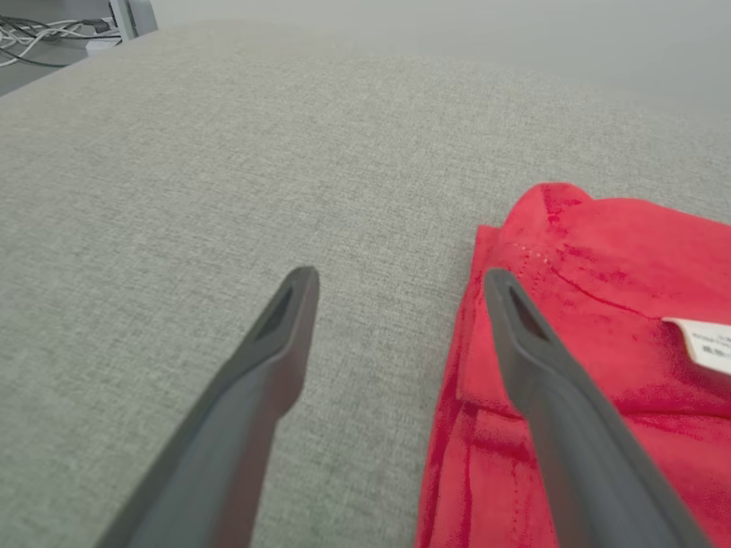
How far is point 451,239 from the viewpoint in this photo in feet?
0.595

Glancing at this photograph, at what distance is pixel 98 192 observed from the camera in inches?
8.18

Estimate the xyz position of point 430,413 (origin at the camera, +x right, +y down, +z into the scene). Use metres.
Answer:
(0.020, 0.042, 0.134)

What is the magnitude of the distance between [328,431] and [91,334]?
0.289 feet

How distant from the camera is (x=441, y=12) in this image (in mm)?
600

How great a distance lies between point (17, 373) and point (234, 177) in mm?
111

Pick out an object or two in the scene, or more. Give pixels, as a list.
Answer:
- white label [728, 356]

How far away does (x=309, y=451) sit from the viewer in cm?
12.9

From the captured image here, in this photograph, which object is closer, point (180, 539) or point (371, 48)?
point (180, 539)

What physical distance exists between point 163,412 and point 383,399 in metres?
0.065

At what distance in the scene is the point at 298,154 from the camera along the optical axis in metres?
0.224

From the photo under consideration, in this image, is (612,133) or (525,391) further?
(612,133)

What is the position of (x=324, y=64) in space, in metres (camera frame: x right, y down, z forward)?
(-0.029, -0.153, 0.315)

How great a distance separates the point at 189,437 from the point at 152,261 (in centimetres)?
12.4

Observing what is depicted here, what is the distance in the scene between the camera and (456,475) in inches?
4.75

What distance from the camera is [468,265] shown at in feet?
0.561

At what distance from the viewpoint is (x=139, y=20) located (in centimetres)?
83.7

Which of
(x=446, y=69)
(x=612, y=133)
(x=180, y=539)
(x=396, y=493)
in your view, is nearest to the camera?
(x=180, y=539)
